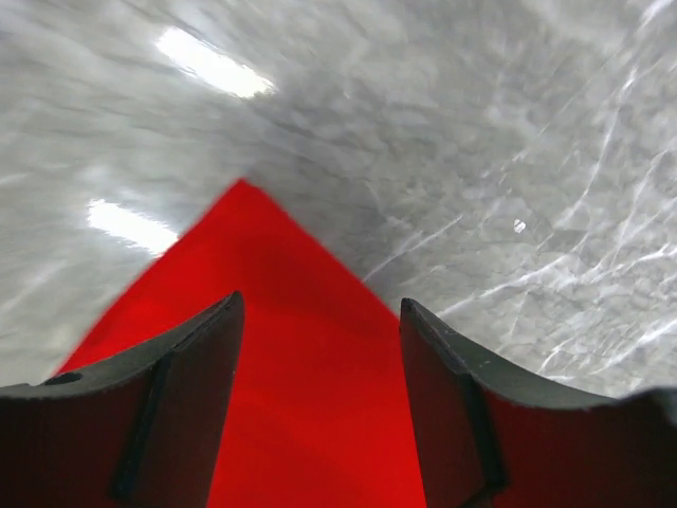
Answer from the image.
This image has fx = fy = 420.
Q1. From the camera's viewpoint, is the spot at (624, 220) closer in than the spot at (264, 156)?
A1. no

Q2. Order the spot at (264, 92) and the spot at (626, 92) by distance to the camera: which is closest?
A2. the spot at (264, 92)

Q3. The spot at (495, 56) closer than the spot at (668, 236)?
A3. yes

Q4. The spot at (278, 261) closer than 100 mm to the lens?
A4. no

